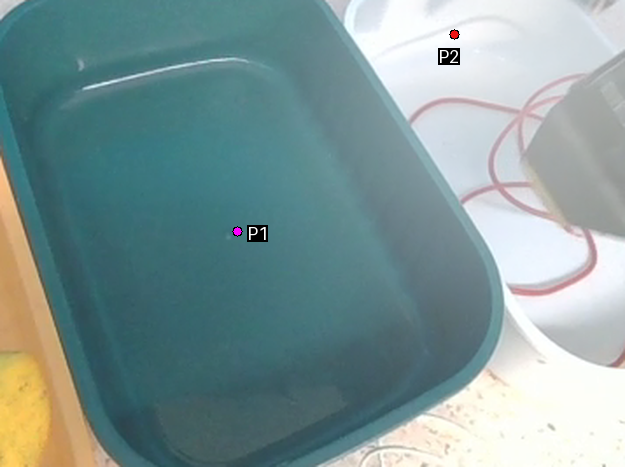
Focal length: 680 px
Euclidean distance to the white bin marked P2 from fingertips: 370 mm
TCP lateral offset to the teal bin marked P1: 72 mm to the left
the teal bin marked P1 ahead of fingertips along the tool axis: 209 mm
